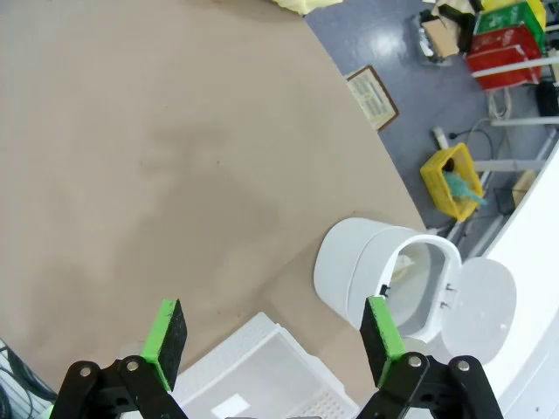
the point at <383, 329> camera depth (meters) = 0.108
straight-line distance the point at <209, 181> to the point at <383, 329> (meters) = 0.291
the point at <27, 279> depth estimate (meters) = 0.295
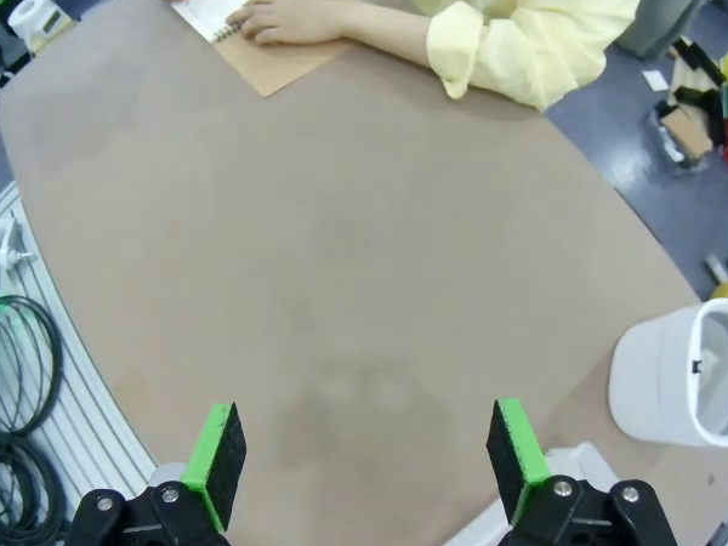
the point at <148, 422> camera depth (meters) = 0.397
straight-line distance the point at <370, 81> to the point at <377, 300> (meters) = 0.270
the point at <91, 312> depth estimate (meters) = 0.425
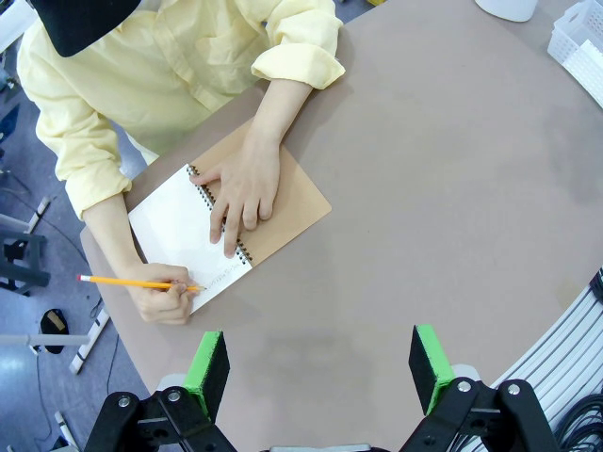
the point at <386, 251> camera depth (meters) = 0.445
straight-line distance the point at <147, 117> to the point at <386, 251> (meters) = 0.478
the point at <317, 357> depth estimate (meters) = 0.434
